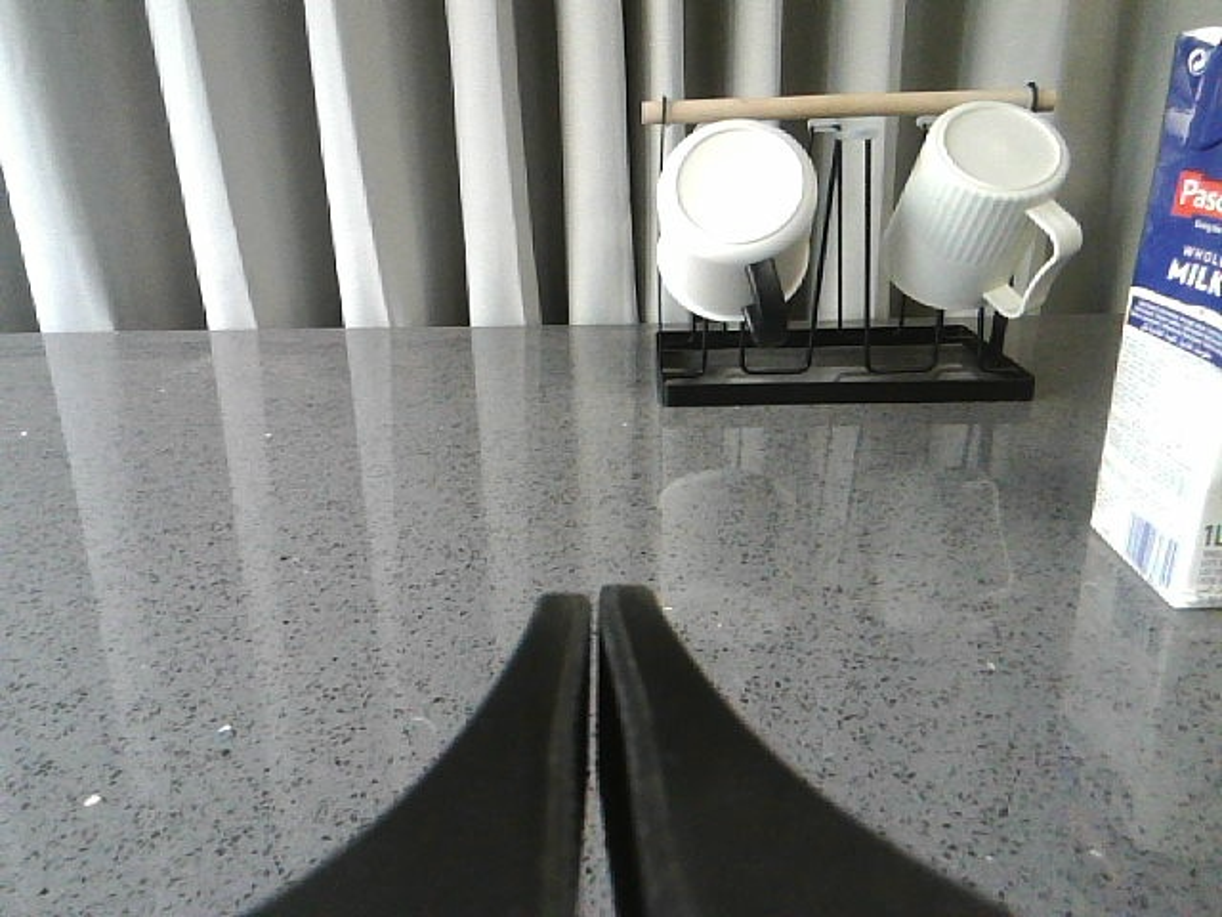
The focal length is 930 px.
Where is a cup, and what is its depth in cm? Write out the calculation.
Location: (986, 180)
Edges: (909, 179), (1077, 249)
Size in pixels = sqrt((1077 - 909)**2 + (249 - 179)**2) = 182 px
Physical size ~ 9.7 cm
Depth = focal length * physical size / size in pixels = 930 * 9.7 / 182 = 49.6 cm
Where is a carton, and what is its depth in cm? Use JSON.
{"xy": [1156, 514], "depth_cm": 36.2}
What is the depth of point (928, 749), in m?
0.281
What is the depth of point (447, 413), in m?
0.577
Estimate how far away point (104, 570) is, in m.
0.405
